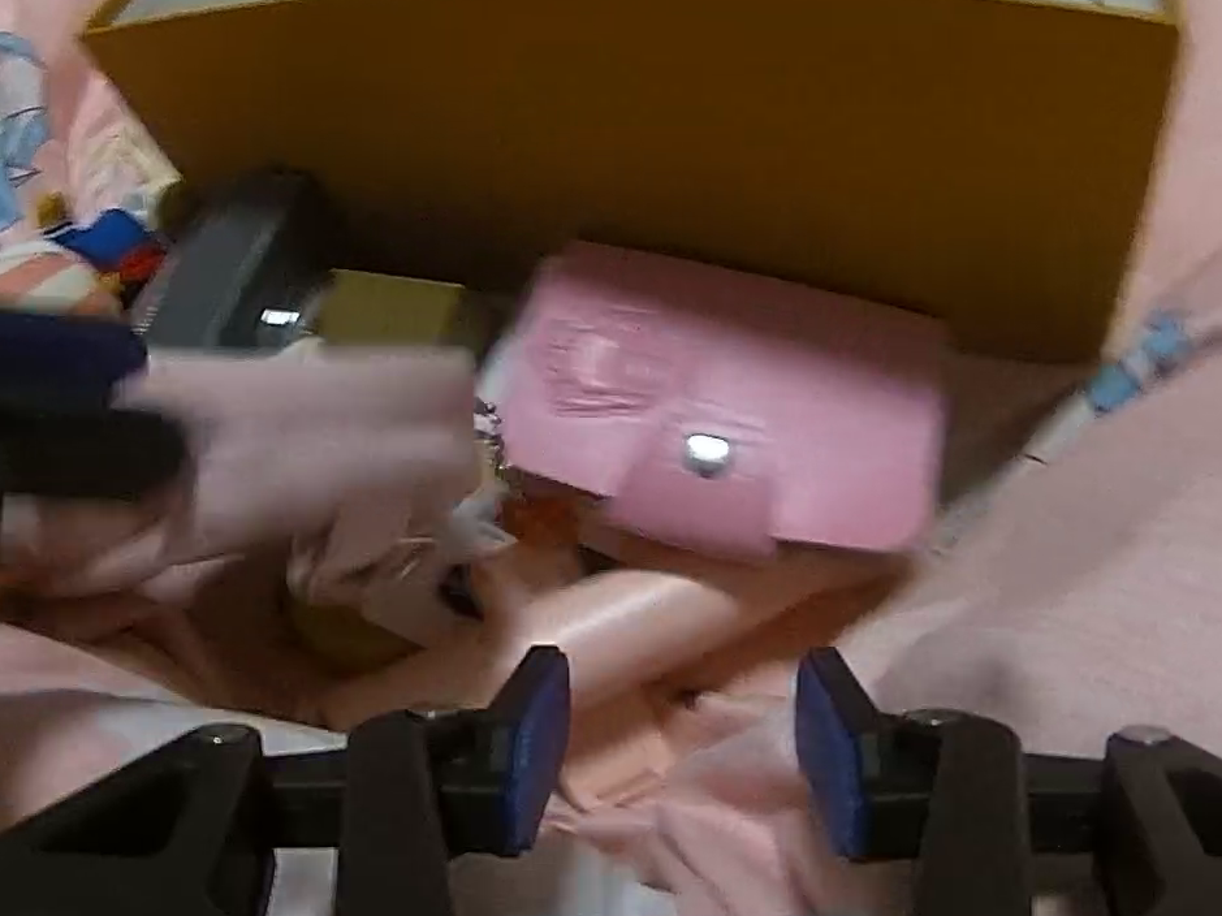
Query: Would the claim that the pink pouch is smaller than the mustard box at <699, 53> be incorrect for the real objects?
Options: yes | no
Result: no
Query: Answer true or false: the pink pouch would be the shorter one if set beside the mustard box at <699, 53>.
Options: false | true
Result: true
